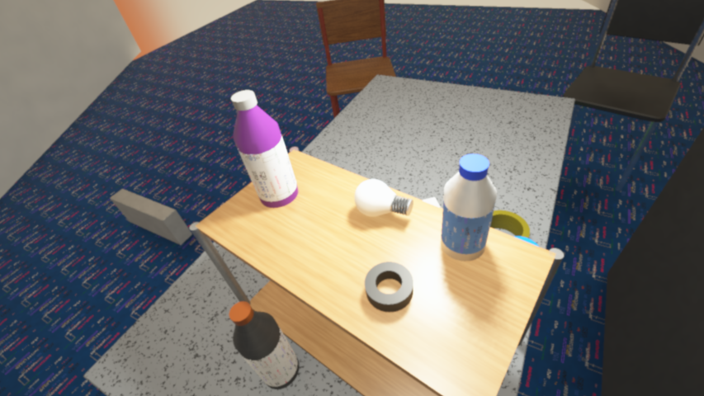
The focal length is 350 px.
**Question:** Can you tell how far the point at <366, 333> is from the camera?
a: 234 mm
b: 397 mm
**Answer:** b

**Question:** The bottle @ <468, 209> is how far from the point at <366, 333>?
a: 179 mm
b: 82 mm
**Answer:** a

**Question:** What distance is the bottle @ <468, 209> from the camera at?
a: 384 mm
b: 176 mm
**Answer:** a

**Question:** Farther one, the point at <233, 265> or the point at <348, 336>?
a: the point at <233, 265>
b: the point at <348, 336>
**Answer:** a

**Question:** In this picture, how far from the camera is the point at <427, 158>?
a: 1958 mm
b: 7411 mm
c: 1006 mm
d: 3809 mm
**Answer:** c

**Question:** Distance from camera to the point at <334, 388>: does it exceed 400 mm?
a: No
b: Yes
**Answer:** b

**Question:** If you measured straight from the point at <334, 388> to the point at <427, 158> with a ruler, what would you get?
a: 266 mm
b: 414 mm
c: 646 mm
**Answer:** c

